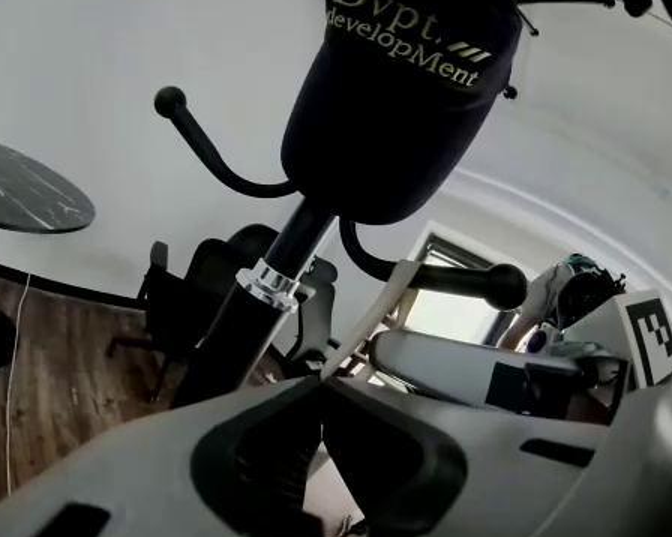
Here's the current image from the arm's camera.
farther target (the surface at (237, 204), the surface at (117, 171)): The surface at (237, 204).
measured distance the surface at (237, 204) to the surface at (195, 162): 0.458 meters.
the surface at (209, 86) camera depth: 0.999 meters.
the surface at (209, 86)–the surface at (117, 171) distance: 0.724 meters.
